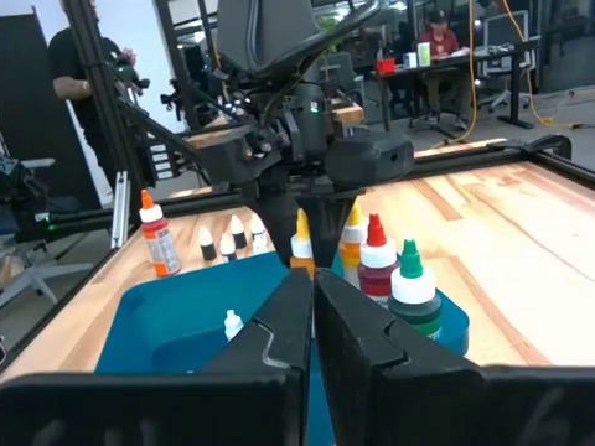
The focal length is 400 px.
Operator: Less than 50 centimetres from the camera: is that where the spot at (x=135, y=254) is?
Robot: no
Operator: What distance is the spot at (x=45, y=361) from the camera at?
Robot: around 41 centimetres
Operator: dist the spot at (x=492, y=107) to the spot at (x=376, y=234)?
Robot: around 478 centimetres
